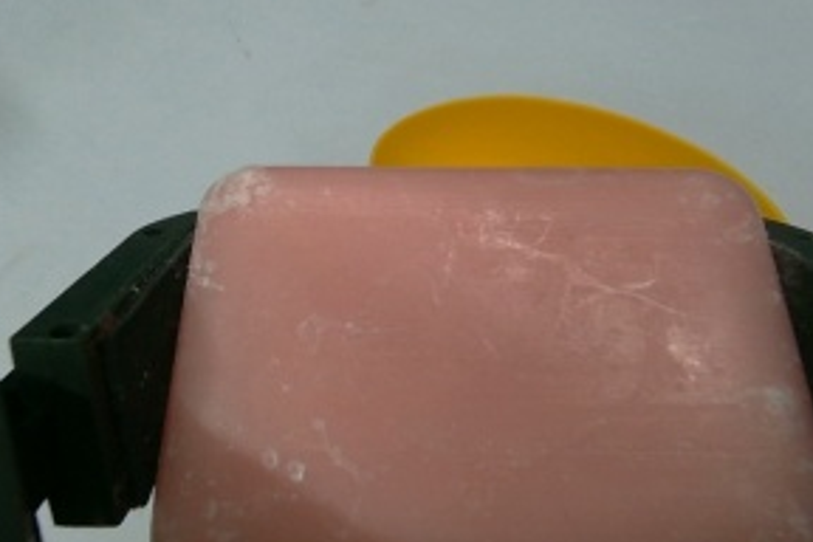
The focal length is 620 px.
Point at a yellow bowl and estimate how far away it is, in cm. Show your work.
Position in the image: (554, 131)
Edges: (395, 122), (739, 169)
Apparent size = √((739 - 395)² + (169 - 122)²) = 347 px
Real size ≈ 10.5 cm
Depth = focal length × real size / apparent size = 620 × 10.5 / 347 = 18.8 cm
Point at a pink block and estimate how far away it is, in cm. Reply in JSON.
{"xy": [498, 362], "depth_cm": 6.6}
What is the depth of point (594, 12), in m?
0.30
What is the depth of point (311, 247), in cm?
7.3
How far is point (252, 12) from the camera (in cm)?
33.9
